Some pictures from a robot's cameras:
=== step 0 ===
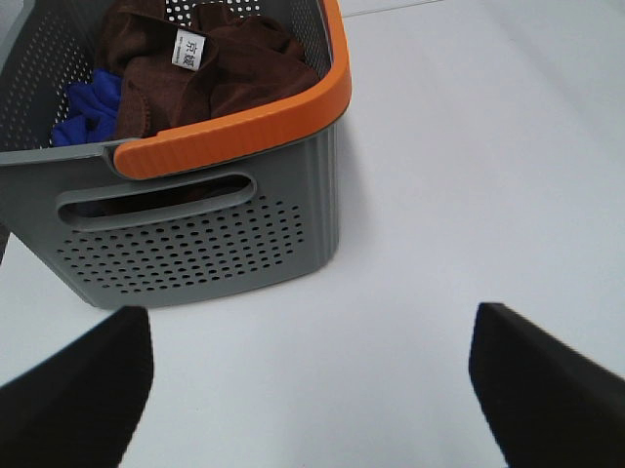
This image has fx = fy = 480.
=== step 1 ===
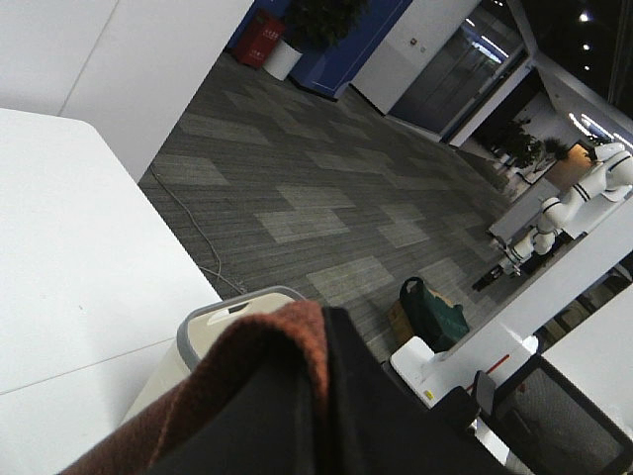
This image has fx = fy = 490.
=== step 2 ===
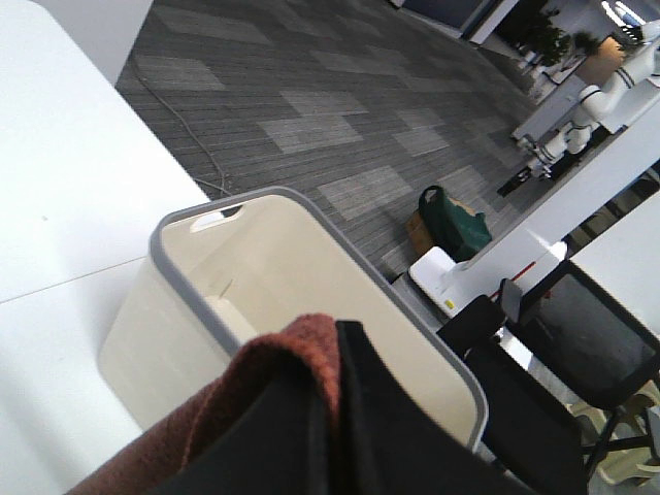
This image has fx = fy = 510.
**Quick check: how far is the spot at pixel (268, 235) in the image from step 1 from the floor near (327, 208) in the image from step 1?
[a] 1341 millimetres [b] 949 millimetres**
[b]

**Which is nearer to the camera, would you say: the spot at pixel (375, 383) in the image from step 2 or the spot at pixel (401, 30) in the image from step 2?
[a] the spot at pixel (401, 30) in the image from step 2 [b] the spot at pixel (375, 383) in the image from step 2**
[b]

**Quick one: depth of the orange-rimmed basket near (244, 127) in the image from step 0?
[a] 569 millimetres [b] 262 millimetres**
[b]

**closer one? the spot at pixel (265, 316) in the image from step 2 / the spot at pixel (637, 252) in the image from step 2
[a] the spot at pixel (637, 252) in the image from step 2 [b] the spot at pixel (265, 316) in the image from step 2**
[b]

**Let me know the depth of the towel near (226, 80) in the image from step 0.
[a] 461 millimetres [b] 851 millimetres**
[a]

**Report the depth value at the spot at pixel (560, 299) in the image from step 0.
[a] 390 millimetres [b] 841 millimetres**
[a]

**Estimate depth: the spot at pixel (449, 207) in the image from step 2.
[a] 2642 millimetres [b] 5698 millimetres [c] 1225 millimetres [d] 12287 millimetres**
[a]

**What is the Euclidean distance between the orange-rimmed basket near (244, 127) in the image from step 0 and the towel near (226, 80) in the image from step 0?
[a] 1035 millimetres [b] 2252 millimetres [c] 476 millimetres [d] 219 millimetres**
[d]

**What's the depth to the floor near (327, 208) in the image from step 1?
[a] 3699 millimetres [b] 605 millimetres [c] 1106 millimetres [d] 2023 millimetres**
[a]

